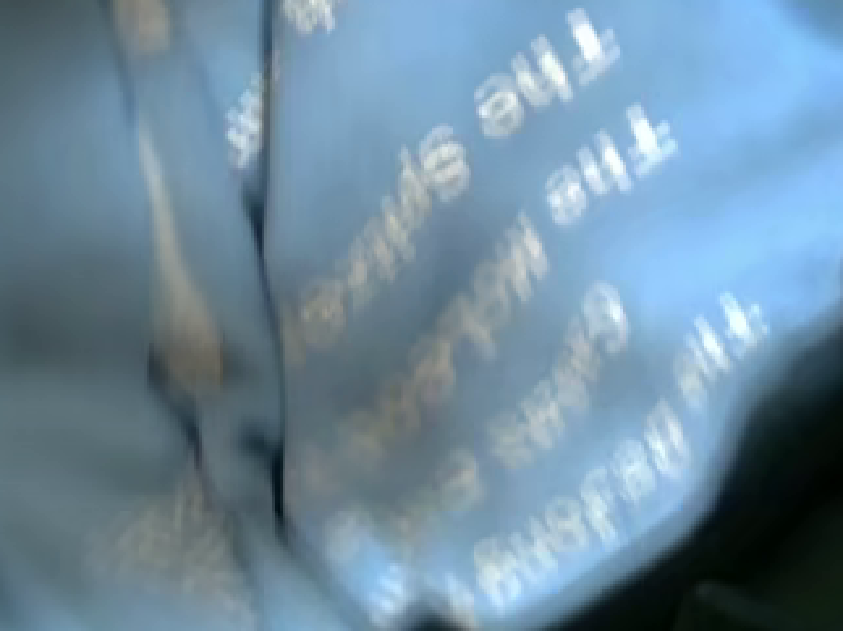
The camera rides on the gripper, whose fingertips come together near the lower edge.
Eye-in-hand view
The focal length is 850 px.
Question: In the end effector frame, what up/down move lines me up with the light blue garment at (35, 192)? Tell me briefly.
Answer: Just 3.2 cm up.

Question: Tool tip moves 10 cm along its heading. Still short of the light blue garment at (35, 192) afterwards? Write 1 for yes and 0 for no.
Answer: 0

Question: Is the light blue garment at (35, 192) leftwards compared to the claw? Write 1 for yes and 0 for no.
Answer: 1

